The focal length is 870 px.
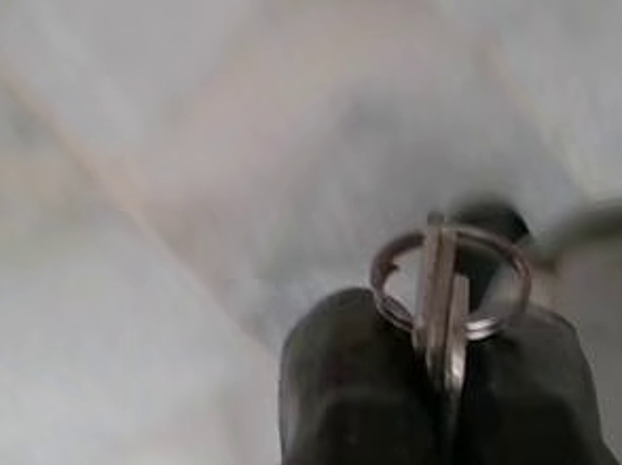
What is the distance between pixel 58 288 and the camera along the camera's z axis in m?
0.624

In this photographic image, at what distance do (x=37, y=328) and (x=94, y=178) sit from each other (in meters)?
0.119

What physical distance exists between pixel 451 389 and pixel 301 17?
0.542m

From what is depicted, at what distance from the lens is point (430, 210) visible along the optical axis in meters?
0.600

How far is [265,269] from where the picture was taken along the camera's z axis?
0.612m

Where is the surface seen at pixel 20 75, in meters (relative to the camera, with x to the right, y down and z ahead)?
(-0.202, -0.108, 0.610)

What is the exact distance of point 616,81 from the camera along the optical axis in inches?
22.99

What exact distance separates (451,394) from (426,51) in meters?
0.537

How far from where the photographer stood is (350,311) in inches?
3.40

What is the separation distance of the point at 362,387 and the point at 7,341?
60.7cm

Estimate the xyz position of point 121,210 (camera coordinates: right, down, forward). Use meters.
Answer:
(-0.135, -0.015, 0.615)

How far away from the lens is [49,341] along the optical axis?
2.063ft

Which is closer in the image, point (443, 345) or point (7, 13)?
point (443, 345)

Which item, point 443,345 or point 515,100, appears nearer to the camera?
point 443,345

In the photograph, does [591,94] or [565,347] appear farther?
[591,94]

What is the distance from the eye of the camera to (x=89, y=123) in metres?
0.610

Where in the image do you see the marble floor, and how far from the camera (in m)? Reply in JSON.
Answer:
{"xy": [1, 123], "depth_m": 0.615}

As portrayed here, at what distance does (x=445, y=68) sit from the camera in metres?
0.590
